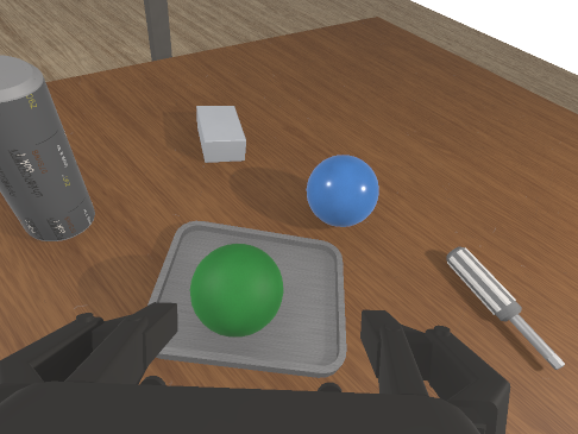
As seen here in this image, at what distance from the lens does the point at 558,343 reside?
0.995 feet

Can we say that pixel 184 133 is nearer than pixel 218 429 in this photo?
No

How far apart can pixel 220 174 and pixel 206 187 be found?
0.026 m

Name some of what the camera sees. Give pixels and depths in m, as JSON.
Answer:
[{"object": "can", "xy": [18, 142], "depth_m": 0.216}, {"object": "tray", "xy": [300, 318], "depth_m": 0.275}, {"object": "box", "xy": [220, 133], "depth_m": 0.379}, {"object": "screwdriver", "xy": [497, 299], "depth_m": 0.302}, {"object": "ball", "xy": [237, 290], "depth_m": 0.213}]

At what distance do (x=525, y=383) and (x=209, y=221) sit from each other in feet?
1.013

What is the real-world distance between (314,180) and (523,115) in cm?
53.5

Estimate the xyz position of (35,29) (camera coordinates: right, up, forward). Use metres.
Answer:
(-1.538, 1.138, 2.111)

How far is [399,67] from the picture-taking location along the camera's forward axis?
0.675m

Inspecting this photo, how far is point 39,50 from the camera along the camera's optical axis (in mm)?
1958

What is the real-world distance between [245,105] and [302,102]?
8.9 cm

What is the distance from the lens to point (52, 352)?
0.086 meters

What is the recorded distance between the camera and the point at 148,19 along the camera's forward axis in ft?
6.236

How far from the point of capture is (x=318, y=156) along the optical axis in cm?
43.2

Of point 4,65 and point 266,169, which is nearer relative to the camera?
point 4,65

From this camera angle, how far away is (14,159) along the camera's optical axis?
0.732 feet

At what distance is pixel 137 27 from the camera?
2.366 m

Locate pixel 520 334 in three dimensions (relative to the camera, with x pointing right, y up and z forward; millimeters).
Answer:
(212, -108, 303)

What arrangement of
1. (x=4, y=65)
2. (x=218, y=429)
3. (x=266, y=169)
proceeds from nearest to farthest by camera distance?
(x=218, y=429)
(x=4, y=65)
(x=266, y=169)
